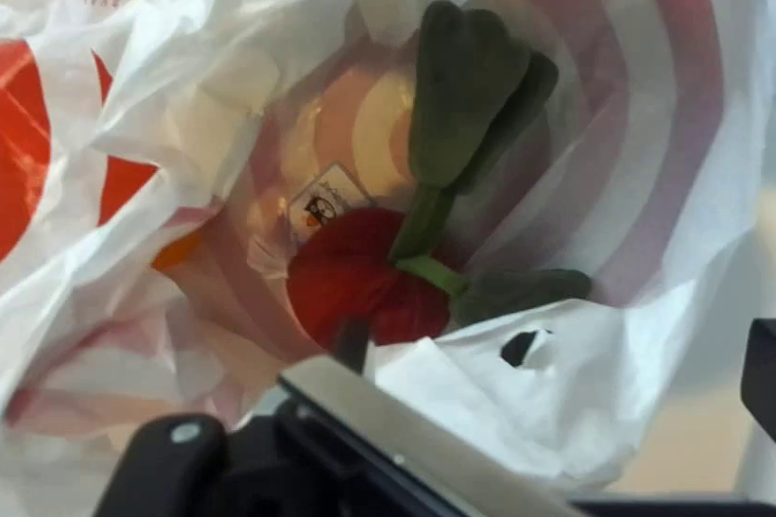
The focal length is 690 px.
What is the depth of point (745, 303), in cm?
33.8
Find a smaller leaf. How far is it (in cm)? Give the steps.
Location: (523, 290)
Endpoints: (453, 305), (586, 275)
Size in pixels = √((586 - 453)² + (305 - 275)²) = 136 px
True size ≈ 6.7 cm
Distance = focal length × true size / size in pixels = 690 × 6.7 / 136 = 34.0 cm
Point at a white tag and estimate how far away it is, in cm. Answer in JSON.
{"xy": [325, 195], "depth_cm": 38.4}
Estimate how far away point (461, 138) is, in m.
0.319
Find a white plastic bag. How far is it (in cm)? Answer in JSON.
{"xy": [579, 411], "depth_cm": 23.8}
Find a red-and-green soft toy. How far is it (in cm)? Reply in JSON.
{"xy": [422, 221], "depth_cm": 34.3}
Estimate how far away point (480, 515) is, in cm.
8.0
